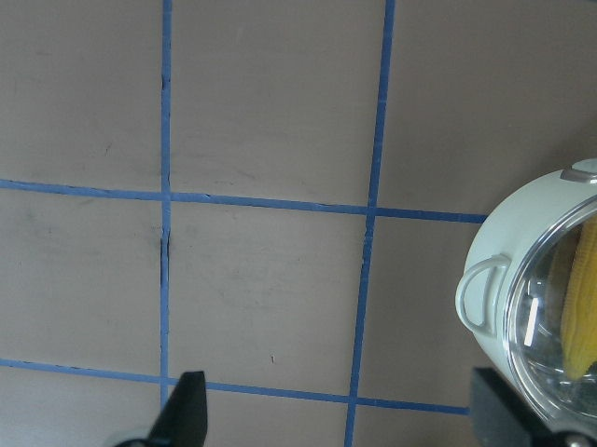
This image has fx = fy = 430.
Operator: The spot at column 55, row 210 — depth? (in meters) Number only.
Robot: 0.525
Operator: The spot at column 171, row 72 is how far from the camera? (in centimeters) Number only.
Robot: 48.4
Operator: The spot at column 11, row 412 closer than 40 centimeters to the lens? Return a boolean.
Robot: False
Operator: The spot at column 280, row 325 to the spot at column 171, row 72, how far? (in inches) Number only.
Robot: 12.6
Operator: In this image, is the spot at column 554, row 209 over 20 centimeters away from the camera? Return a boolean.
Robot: True
